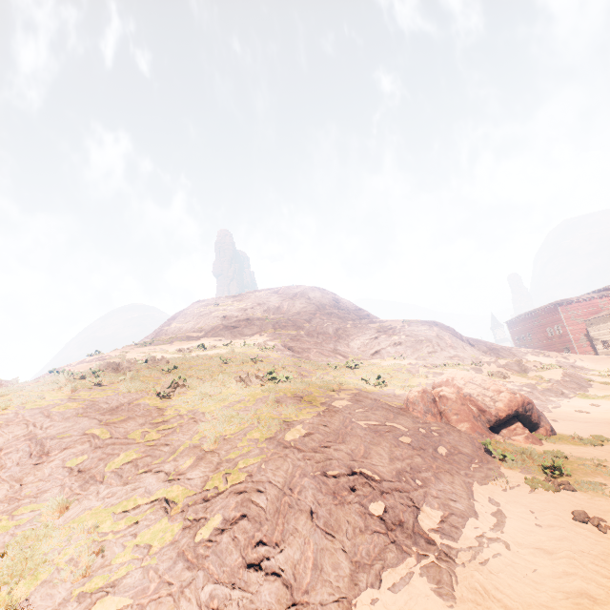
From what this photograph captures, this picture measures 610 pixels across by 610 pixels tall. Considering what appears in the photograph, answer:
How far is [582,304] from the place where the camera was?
182 ft

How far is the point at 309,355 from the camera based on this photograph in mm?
27422

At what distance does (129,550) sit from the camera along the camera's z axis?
16.9ft

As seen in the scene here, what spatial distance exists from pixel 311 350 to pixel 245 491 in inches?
912

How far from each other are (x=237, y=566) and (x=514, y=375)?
25613mm

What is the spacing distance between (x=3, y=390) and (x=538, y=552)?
49.8 feet

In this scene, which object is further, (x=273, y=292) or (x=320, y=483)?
(x=273, y=292)

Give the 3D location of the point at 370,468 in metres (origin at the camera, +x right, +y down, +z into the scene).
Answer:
(1.58, 3.96, 7.39)

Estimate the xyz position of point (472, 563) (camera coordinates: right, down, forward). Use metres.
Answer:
(2.92, 4.51, 5.32)

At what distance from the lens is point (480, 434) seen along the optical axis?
10.7m

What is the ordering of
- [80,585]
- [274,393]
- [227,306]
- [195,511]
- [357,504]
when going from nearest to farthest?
[80,585] < [195,511] < [357,504] < [274,393] < [227,306]

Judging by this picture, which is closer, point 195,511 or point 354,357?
point 195,511

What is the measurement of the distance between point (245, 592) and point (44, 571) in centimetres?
312

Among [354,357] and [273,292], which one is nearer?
[354,357]

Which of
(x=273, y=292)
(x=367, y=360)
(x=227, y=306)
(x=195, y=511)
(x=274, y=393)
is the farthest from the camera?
(x=273, y=292)

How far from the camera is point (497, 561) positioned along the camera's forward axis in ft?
17.6

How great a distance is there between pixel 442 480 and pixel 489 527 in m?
1.46

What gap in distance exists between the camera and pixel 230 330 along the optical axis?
34.7 metres

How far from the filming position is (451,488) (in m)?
7.41

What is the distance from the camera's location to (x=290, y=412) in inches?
372

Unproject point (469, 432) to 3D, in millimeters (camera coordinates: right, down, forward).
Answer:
(5757, 4455, 10680)

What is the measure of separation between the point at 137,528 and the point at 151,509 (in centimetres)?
39

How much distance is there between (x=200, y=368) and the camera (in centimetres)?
1496
